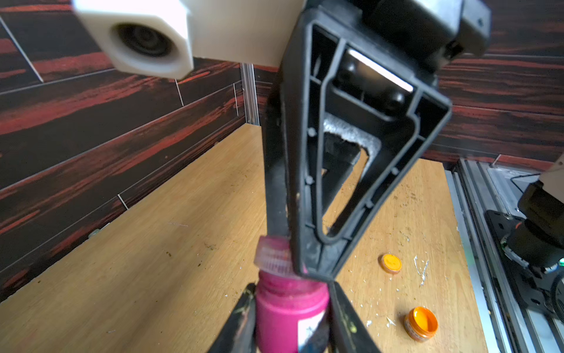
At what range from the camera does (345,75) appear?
0.070 metres

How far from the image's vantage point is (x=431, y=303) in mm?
310

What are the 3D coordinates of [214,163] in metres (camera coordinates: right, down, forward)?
(-0.220, -0.043, 0.587)

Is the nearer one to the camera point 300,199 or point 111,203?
point 300,199

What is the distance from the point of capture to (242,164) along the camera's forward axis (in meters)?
0.583

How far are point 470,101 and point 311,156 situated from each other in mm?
656

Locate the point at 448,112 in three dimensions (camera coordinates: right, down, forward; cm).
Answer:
(6.2, -2.4, 7.6)

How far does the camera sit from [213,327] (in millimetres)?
284

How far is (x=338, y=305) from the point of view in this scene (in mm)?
78

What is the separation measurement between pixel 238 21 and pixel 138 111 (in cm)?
46.4

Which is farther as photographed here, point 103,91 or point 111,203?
point 111,203

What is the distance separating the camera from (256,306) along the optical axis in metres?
0.077

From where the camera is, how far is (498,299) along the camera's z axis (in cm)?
32.0

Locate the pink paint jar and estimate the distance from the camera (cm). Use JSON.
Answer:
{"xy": [287, 318], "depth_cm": 7.0}

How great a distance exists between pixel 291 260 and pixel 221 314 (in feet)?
0.969

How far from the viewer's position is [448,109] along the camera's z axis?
76mm

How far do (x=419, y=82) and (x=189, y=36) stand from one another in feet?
0.311

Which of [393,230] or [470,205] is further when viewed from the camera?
[470,205]
